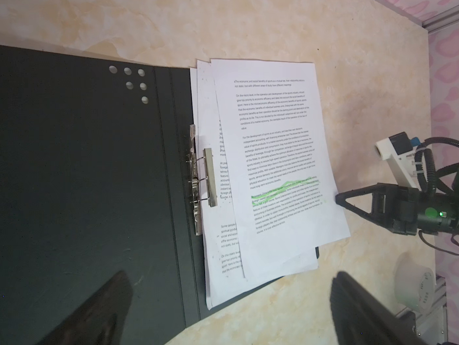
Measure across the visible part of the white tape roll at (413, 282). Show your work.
Physical span ≈ 9.7 cm
Opposite edges: (405, 305), (424, 266)
Apparent span = √((424 - 405)² + (305 - 266)²) = 43 px
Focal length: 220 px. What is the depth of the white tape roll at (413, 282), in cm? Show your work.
Depth = focal length · physical span / apparent span = 220 · 9.7 / 43 = 49.6 cm
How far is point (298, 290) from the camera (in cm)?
37.7
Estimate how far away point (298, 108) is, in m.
0.385
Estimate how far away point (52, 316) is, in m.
0.214
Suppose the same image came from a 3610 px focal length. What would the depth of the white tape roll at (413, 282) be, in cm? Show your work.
Depth = focal length · physical span / apparent span = 3610 · 9.7 / 43 = 814.3 cm
